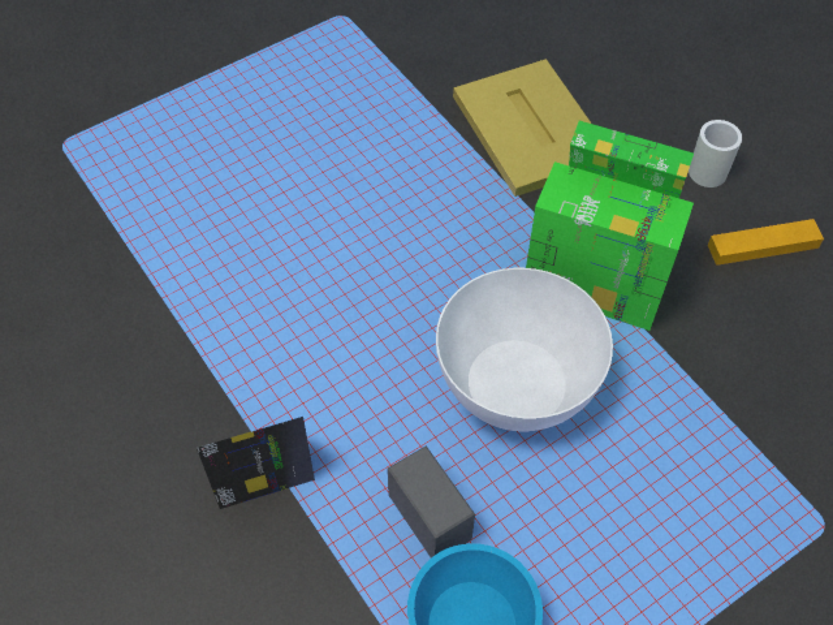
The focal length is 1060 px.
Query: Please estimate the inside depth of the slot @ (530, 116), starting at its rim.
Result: approx. 6 mm
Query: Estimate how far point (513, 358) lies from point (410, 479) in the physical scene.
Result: approx. 141 mm
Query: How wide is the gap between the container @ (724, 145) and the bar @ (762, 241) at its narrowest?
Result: approx. 55 mm
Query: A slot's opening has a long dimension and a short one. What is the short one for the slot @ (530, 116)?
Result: approx. 14 mm
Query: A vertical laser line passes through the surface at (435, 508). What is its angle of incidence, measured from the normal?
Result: approx. 0 deg
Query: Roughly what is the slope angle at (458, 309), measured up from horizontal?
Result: approx. 77 deg
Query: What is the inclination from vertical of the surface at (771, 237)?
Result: approx. 90 deg
